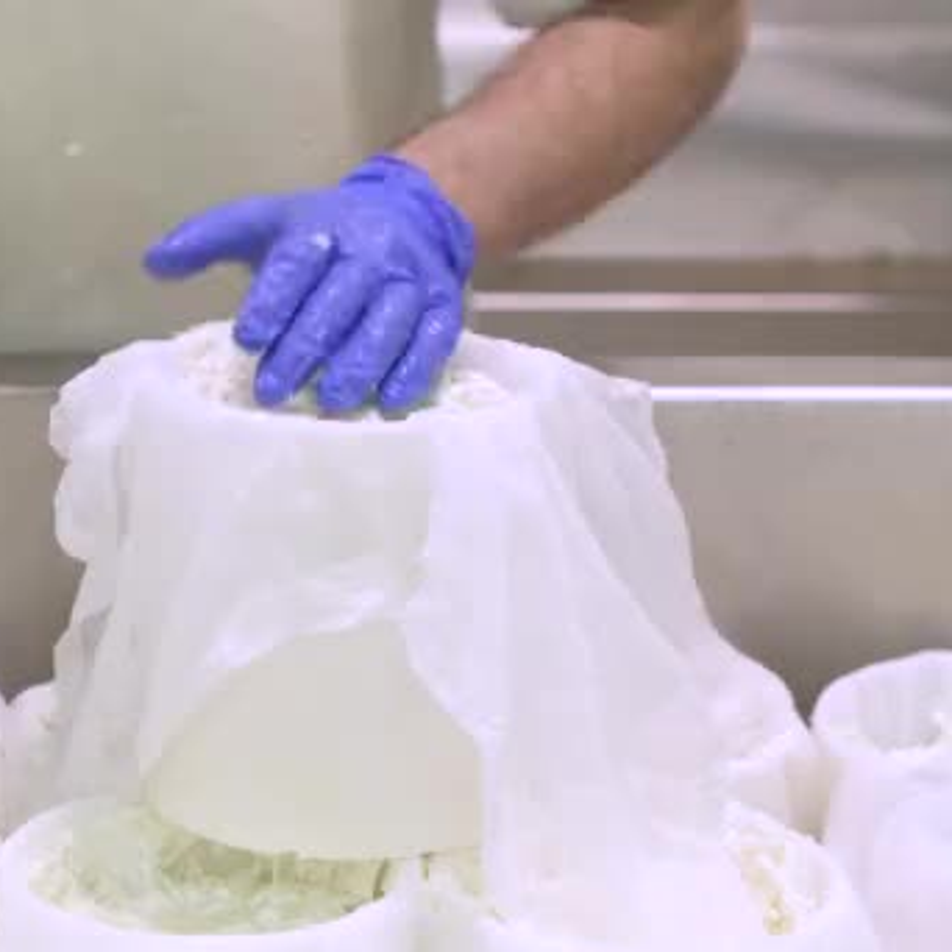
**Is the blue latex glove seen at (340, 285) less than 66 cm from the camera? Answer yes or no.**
No

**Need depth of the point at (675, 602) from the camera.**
141 cm

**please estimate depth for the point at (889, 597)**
167 cm

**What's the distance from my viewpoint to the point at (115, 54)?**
184 cm

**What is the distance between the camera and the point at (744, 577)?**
166 cm

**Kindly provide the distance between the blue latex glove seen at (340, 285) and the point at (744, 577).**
39 cm

